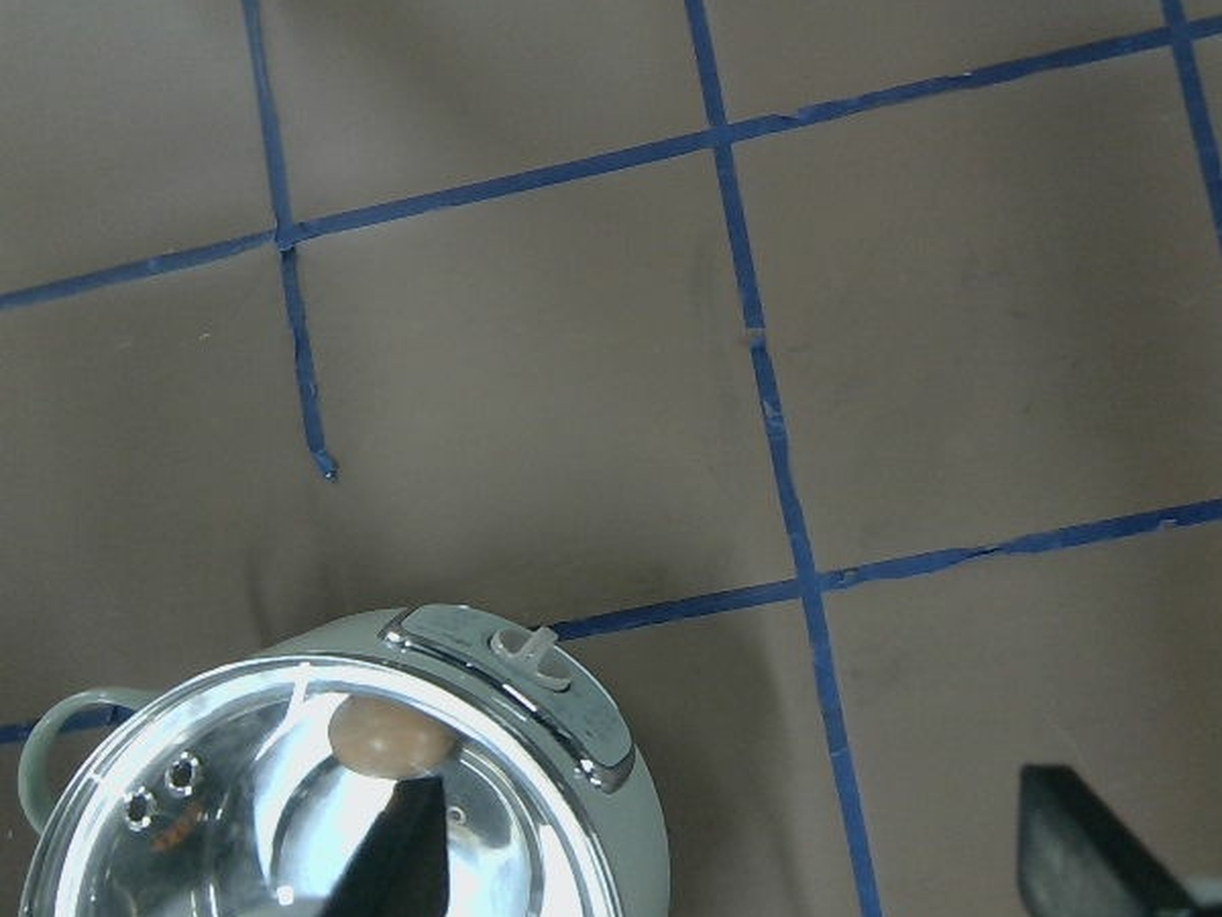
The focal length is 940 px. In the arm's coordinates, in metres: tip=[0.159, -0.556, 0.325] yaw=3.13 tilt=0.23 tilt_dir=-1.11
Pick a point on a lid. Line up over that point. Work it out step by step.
Lid: pixel (218, 816)
Spot straight below the gripper: (752, 636)
Offset right in the image ≈ -0.248 m
Offset up in the image ≈ -0.075 m
Image right, in the arm's axes = (cos(yaw), sin(yaw)) = (cos(3.13), sin(3.13)) = (-1.000, 0.012)
Image up, in the arm's axes = (-sin(yaw), cos(yaw)) = (-0.012, -1.000)
Move = offset right · image right + offset up · image up = -0.248 · (-1.000, 0.012) + (-0.075) · (-0.012, -1.000) = (0.249, 0.072) m
New position = tip + move = (0.159, -0.556) + (0.249, 0.072) = (0.408, -0.484) m
Distance to move = √(0.249² + 0.072²) = 0.259 m
Already lined up (within 0.02 m)? 0.259 ≥ 0.02, so no
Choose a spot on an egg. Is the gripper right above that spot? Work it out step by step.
Egg: pixel (381, 736)
Spot straight below the gripper: (752, 636)
Offset right in the image ≈ -0.166 m
Offset up in the image ≈ -0.036 m
Image right, in the arm's axes = (cos(yaw), sin(yaw)) = (cos(3.13), sin(3.13)) = (-1.000, 0.012)
Image up, in the arm's axes = (-sin(yaw), cos(yaw)) = (-0.012, -1.000)
Move = offset right · image right + offset up · image up = -0.166 · (-1.000, 0.012) + (-0.036) · (-0.012, -1.000) = (0.166, 0.034) m
New position = tip + move = (0.159, -0.556) + (0.166, 0.034) = (0.325, -0.522) m
Distance to move = √(0.166² + 0.034²) = 0.169 m
Lined up (within 0.02 m)? 0.169 ≥ 0.02, so no
